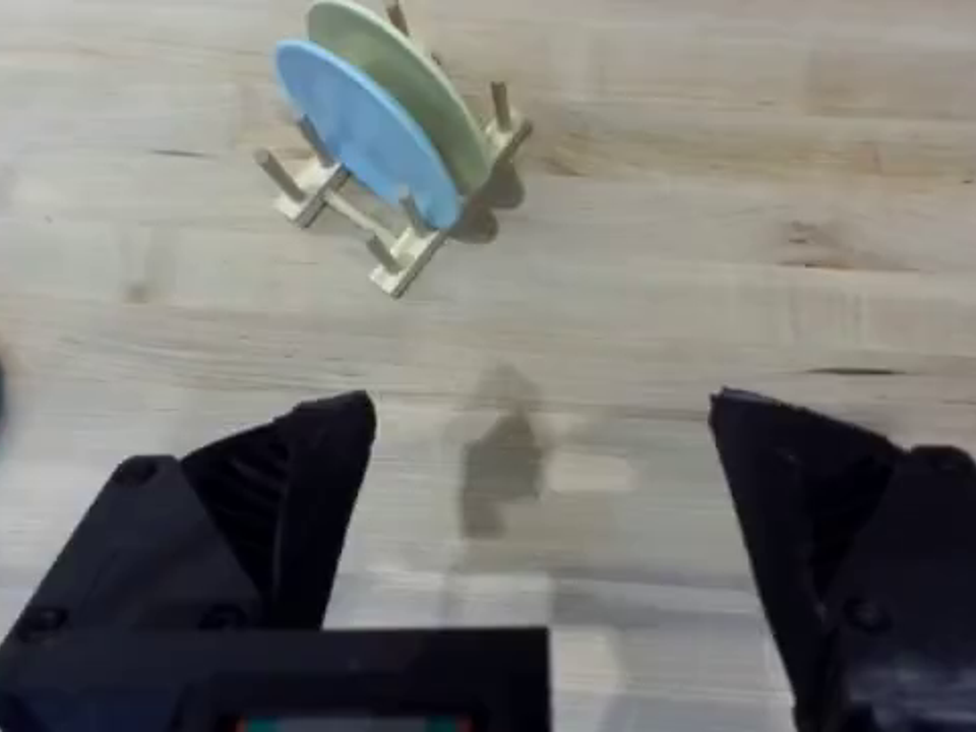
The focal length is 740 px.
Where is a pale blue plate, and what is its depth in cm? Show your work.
Location: (373, 135)
Edge pixels: (280, 43), (456, 220)
Size in the image = sqrt((456 - 280)^2 + (220 - 43)^2) = 250 px
Physical size ≈ 11.1 cm
Distance from the camera = focal length * physical size / size in the image = 740 * 11.1 / 250 = 32.9 cm
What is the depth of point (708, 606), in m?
0.398
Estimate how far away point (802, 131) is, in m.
0.434
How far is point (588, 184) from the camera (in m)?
0.430
